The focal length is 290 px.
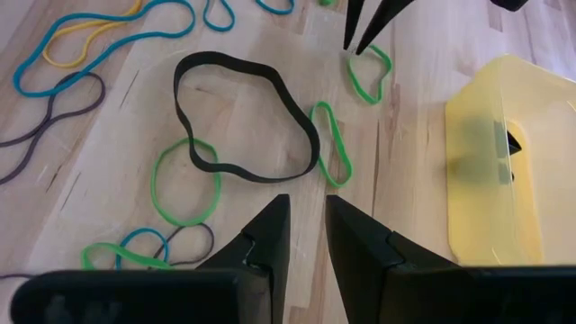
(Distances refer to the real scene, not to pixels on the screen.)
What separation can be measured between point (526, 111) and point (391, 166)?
0.18 meters

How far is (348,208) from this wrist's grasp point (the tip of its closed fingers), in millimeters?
18

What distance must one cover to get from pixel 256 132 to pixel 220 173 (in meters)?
0.04

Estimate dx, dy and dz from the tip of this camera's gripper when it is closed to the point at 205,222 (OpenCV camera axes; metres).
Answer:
(-0.067, 0.025, 0.096)

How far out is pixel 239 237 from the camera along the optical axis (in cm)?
7.1

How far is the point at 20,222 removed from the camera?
0.574ft

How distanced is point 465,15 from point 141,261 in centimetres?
44.7

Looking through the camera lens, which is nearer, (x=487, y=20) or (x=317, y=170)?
(x=317, y=170)

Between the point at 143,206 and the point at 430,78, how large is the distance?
0.30 m

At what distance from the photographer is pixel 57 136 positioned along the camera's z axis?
7.69 inches

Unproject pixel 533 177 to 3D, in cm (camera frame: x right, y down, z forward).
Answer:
(26.3, 1.9, 31.0)

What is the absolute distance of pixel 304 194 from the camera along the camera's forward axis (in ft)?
0.76

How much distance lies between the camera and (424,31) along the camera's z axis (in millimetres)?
337

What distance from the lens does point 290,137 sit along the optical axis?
0.24 m

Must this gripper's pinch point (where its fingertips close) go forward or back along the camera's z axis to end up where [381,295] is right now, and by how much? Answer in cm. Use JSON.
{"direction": "back", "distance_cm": 4.5}

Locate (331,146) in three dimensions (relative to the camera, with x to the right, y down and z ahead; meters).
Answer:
(0.039, -0.012, 0.253)

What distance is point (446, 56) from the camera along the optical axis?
0.34 m

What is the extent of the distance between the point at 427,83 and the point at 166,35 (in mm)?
259

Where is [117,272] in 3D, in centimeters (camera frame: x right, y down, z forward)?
(-2.0, 1.3, 3.4)

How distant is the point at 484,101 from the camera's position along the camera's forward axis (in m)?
0.25

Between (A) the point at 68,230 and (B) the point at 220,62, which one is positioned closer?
(A) the point at 68,230

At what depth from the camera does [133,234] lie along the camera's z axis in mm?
190

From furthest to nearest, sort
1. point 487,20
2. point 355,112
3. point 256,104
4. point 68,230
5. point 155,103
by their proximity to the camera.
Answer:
point 487,20 > point 355,112 > point 256,104 > point 155,103 > point 68,230

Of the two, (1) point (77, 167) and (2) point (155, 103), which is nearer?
(1) point (77, 167)

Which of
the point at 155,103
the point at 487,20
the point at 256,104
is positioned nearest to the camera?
the point at 155,103

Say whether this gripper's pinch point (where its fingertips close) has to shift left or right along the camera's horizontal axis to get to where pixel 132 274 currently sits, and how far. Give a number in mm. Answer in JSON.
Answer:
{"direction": "left", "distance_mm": 29}

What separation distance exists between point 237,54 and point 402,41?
187mm
